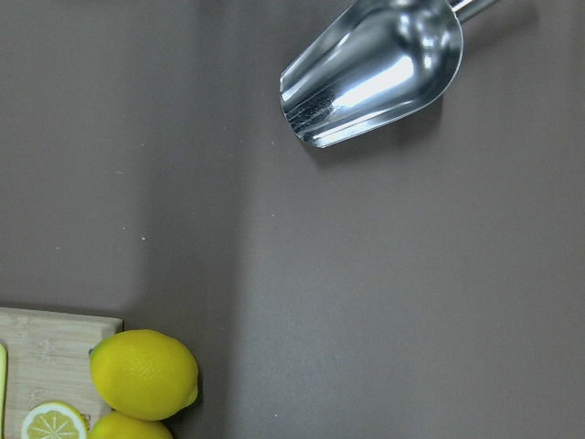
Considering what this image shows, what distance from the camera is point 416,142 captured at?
14.25 inches

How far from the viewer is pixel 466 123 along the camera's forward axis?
0.359m

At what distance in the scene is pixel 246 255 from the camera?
0.374 metres

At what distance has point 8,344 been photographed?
14.76 inches

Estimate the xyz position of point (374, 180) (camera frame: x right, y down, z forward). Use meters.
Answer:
(0.070, -0.032, 0.366)

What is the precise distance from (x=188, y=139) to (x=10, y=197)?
0.562 ft

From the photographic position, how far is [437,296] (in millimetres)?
370

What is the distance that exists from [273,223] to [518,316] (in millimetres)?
229

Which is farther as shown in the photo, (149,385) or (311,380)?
(311,380)

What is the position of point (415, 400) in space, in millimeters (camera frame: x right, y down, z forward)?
(109, 162, 376)

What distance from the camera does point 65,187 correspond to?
0.378 meters

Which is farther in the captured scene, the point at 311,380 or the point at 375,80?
the point at 311,380

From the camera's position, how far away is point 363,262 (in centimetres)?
37.0

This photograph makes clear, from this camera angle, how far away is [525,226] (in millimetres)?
363

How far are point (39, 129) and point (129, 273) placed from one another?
150 mm

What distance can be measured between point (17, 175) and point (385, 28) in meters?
0.340

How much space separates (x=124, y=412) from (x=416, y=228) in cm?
28.3

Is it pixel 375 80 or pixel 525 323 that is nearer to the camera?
pixel 375 80

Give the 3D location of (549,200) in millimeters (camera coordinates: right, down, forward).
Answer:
(219, -15, 361)

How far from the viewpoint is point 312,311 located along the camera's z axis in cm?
37.5

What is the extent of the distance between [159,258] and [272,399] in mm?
163
